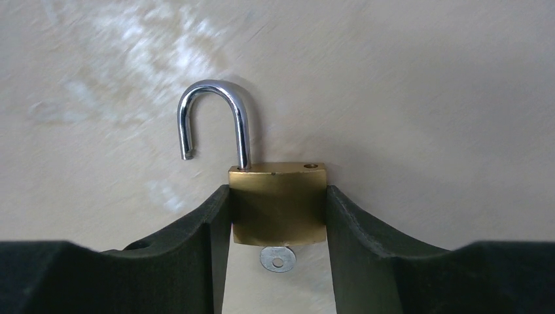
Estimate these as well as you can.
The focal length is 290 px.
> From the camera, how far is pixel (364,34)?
5.2 inches from the camera.
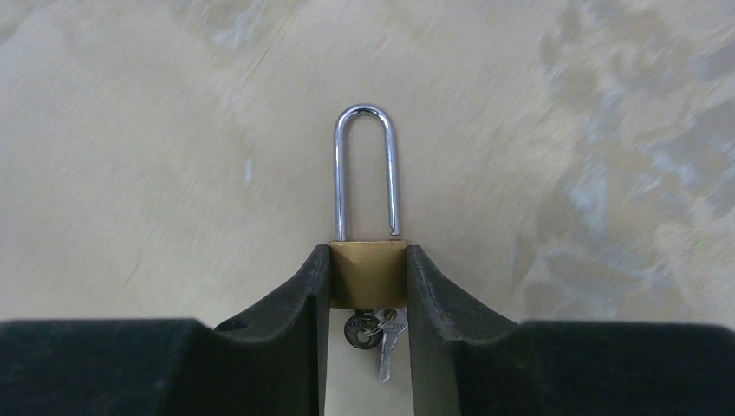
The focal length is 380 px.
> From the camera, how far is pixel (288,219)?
6.2 inches from the camera.
